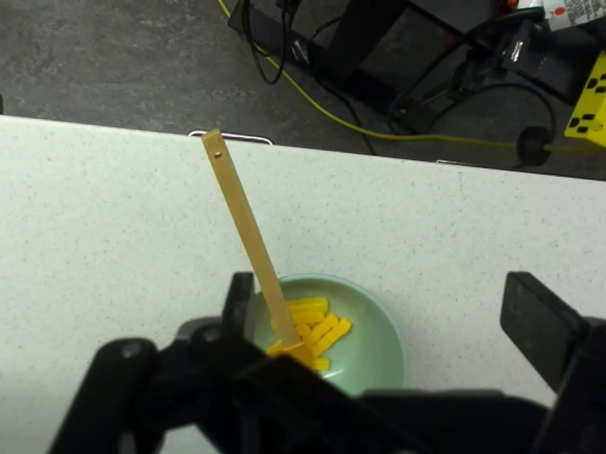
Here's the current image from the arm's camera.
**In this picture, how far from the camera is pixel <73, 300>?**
44.9 cm.

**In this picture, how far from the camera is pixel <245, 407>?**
9.4 cm.

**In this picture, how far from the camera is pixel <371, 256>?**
45.6 cm.

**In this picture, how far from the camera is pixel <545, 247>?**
46.4 cm.

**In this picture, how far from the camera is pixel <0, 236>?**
43.8 cm.

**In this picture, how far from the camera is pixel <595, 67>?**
45.2 cm.

